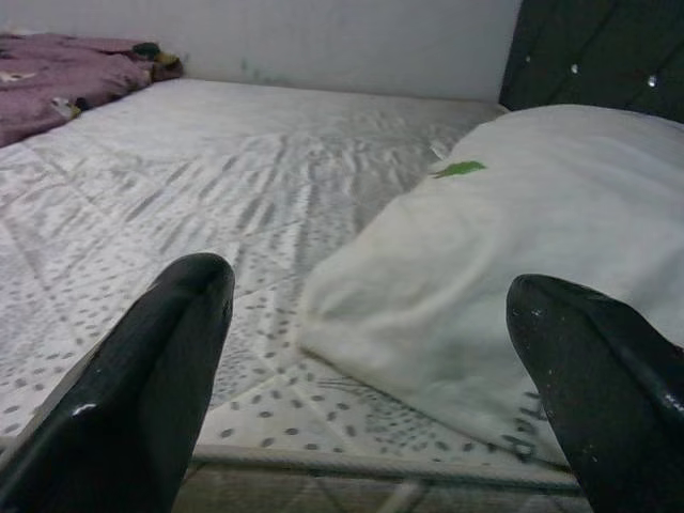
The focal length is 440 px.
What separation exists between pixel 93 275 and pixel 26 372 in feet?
0.428

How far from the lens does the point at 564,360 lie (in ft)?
0.264

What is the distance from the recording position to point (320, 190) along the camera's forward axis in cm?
66.9

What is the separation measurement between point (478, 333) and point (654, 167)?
19.8cm

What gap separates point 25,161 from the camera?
0.678 meters

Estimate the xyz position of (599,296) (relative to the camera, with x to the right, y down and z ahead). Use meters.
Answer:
(0.048, 0.008, 0.082)

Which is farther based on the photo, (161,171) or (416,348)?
(161,171)

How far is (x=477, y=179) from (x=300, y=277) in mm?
201

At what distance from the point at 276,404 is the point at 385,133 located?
808 millimetres

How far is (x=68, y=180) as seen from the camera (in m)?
0.628

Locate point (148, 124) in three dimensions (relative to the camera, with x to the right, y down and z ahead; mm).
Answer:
(-411, -275, 906)

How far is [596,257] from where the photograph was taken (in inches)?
10.59

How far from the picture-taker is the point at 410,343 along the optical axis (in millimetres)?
305

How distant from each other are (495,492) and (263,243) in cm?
34.5

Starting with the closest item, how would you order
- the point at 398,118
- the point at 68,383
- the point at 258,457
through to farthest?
the point at 68,383, the point at 258,457, the point at 398,118

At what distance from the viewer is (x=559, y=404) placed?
8.3 centimetres

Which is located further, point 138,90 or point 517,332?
point 138,90

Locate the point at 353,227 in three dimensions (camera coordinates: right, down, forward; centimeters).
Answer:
(1.0, -3.8, 57.0)

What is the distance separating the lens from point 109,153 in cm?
74.2

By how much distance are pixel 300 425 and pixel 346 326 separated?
0.258 ft

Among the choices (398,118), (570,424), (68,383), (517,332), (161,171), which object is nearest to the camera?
(68,383)

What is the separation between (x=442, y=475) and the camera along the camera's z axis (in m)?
0.274

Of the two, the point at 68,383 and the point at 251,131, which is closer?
the point at 68,383
